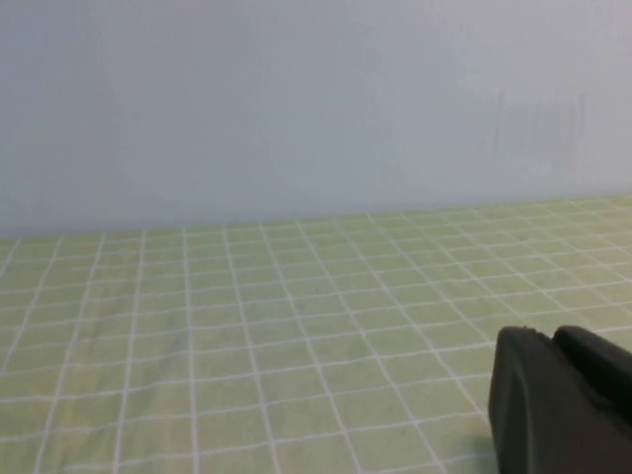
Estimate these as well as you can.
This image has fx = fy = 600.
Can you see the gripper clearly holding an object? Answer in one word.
No

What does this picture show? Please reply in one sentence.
It shows a mostly empty, dull green surface marked with a grid of pale lines, with a plain bluish-grey backdrop behind it and a dark part of the gripper at the lower right.

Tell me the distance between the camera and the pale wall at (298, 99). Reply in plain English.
The camera is 701 mm from the pale wall at (298, 99).

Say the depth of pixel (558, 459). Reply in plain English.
It's 69 mm away.

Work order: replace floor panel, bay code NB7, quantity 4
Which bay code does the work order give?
Bay code NB7

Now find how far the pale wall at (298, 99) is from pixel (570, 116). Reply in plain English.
It's about 356 mm.

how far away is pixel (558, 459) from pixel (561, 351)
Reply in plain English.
It comes to 34 mm.

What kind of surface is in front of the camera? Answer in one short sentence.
It is a flat, greenish surface with pale lines forming a grid.

